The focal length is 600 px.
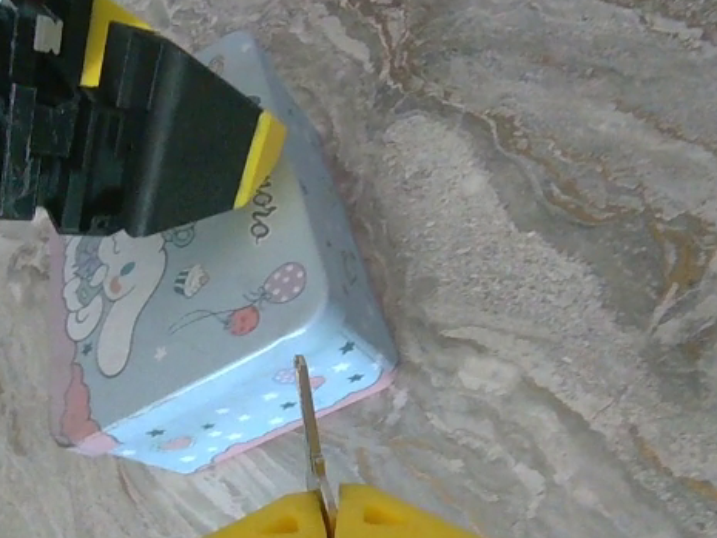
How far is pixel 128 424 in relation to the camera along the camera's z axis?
0.208 meters

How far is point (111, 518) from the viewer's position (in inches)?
11.23

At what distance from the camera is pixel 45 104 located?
0.159 meters

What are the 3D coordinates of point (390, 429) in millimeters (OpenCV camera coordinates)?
(13, 67, 248)

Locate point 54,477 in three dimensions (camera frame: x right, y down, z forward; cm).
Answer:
(-16.5, 11.3, 31.3)

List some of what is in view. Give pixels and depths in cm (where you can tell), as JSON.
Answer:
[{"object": "thin metal key", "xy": [310, 430]}, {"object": "light blue tin box", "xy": [221, 318], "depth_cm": 20.9}]

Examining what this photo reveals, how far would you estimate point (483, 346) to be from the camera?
0.814 feet

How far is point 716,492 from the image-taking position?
0.194 metres

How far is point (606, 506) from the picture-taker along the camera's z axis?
204mm

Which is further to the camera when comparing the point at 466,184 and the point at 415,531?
the point at 466,184

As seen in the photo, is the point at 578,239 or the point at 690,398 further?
the point at 578,239

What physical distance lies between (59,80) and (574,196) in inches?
7.91

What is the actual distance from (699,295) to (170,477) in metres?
0.240

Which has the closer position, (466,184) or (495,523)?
(495,523)

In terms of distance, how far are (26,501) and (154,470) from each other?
0.296 ft

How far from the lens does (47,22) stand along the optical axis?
15.8 centimetres

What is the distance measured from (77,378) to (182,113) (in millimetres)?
117

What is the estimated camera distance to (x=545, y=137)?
0.281 metres
